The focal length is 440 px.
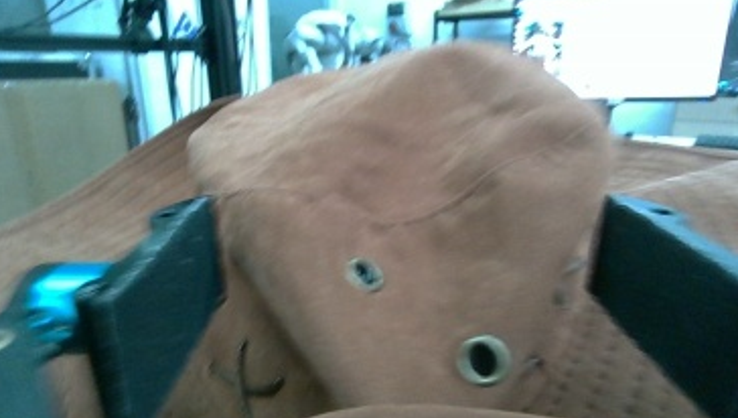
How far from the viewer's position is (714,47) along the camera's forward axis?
4.548 ft

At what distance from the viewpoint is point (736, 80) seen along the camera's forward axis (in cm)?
143.7

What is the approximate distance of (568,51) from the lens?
5.082ft

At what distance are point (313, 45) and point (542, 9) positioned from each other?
1.738 meters

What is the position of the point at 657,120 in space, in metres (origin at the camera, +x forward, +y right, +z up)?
(2.191, 1.426, 0.437)

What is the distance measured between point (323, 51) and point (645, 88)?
80.71 inches

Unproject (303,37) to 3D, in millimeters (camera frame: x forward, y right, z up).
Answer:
(2859, -435, 1126)

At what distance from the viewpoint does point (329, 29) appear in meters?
2.971

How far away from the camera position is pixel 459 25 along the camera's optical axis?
126.17 inches

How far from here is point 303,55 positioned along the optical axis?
2864 millimetres

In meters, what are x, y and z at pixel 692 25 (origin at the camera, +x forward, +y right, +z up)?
(1.388, 1.014, 0.577)

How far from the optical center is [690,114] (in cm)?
211.8

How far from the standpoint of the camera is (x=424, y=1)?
316.9 centimetres

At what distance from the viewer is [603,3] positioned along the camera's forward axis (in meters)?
1.459

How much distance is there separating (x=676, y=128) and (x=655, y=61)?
89.9cm
